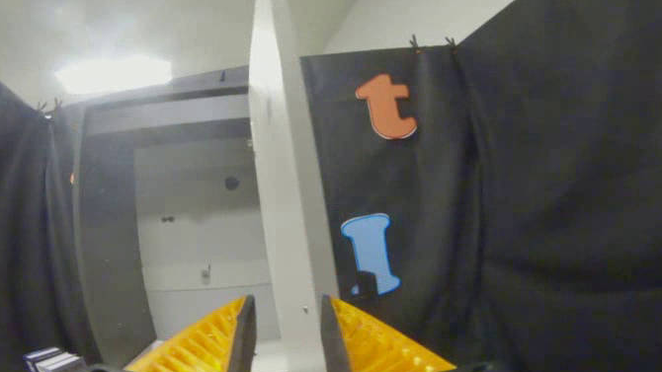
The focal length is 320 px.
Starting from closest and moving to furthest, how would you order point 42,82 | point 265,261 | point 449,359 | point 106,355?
point 106,355 < point 265,261 < point 449,359 < point 42,82

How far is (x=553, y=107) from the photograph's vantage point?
794 mm

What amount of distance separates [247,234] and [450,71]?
1.030 m

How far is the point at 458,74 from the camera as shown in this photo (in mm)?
1160

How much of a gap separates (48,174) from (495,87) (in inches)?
69.15

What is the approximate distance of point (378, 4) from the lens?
187.7cm

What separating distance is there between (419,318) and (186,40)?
9.075ft

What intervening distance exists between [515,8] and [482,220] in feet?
2.936

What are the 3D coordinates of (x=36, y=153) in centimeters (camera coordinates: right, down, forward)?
(-114.4, -12.8, 86.7)

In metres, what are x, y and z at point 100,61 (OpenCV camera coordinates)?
(-2.025, -1.255, 2.128)

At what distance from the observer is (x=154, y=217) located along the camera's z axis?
2.440ft

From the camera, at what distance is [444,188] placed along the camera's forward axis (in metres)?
1.078

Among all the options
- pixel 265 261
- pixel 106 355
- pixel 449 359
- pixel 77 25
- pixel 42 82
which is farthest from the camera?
pixel 42 82

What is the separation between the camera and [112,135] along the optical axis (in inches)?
20.69

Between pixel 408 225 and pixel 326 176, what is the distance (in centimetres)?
34.0

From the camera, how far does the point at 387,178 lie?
1089 mm

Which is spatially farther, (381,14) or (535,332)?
(381,14)

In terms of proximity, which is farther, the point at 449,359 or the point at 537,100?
the point at 449,359

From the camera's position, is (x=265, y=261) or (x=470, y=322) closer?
(x=265, y=261)

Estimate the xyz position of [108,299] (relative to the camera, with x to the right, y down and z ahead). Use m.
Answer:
(-0.426, 0.266, 0.487)

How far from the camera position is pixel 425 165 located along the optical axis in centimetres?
110.3

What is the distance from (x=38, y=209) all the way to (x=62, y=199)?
0.122 meters

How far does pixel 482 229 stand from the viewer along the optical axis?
3.562 ft
